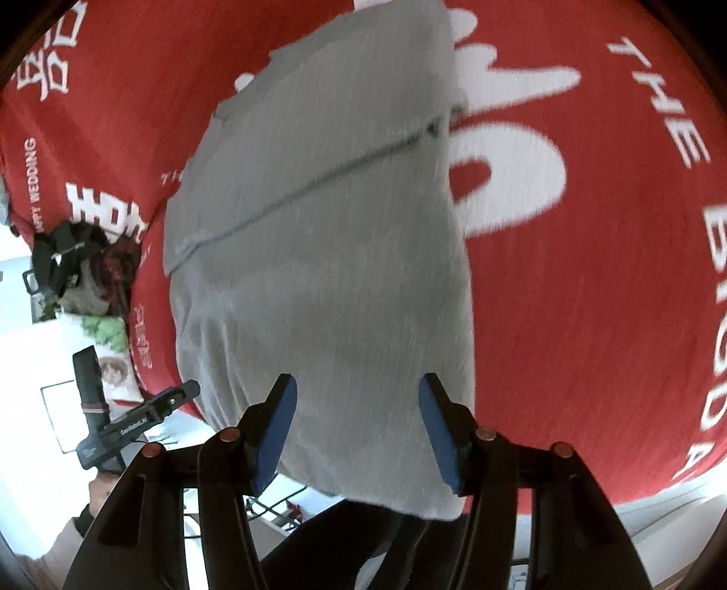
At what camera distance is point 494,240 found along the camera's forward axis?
0.12 meters

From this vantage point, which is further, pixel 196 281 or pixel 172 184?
pixel 172 184

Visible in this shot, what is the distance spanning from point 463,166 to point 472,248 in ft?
0.14

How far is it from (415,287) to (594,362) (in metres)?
0.09

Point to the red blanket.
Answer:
[614, 295]

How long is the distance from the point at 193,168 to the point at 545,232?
432 mm

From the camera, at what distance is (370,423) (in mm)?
146

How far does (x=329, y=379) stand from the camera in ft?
0.53

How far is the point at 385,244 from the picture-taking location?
0.14 metres

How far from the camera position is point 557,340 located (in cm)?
10.1

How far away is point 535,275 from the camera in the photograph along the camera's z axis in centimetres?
10.5

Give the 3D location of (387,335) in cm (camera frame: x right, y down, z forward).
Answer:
(1.6, 1.3, 13.7)

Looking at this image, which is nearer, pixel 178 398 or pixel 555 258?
pixel 555 258

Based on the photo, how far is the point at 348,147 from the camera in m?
0.15

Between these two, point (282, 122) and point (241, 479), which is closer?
point (241, 479)

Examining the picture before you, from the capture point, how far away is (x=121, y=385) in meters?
0.72

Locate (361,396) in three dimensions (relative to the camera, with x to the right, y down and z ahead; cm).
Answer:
(0.3, 4.8, 14.8)
